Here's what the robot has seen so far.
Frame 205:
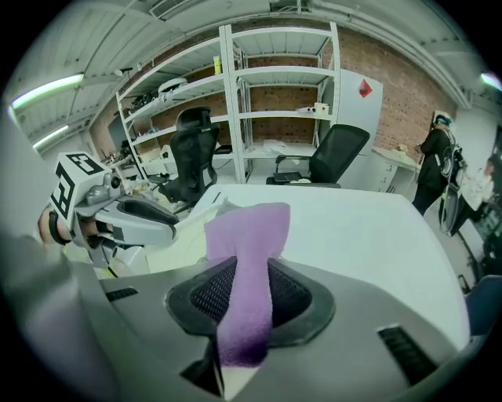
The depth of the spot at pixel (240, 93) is 118.5 centimetres.
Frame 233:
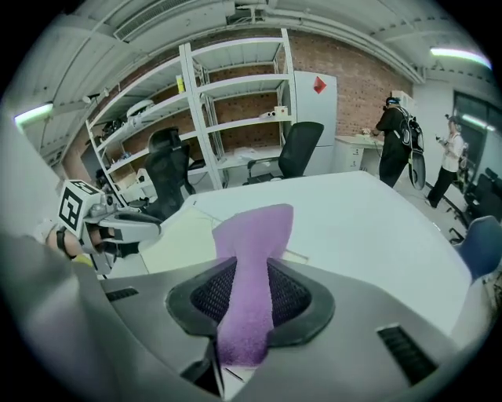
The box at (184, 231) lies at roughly 29.3 centimetres from the camera.
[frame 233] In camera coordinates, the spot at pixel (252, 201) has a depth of 37.3 centimetres.
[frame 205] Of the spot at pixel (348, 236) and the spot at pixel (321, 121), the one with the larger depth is the spot at pixel (321, 121).
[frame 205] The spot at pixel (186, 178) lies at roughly 92.6 centimetres from the camera.
